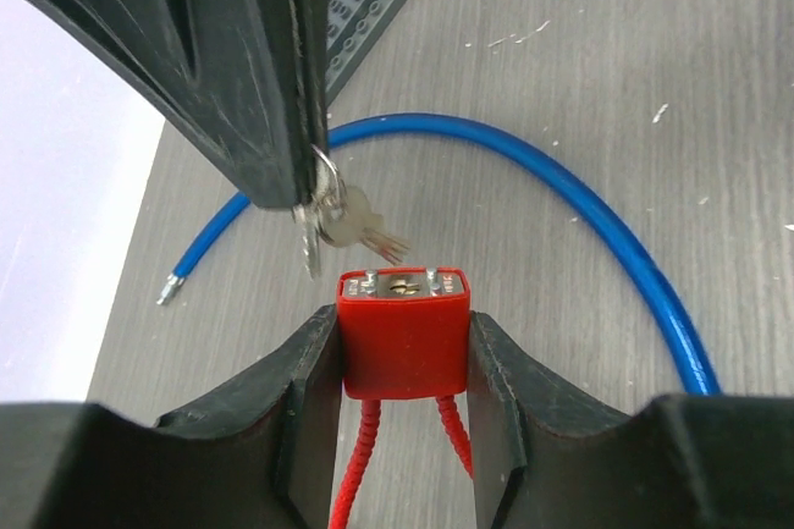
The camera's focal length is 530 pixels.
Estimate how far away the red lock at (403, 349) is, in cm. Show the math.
Real size ≈ 3.4 cm
Edges: (403, 268), (403, 398)
Apparent size = 398 - 268 = 130 px
Distance = focal length · real size / apparent size = 530 · 3.4 / 130 = 13.9 cm
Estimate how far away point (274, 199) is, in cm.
12.3
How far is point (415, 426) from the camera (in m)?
0.274
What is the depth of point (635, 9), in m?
0.266
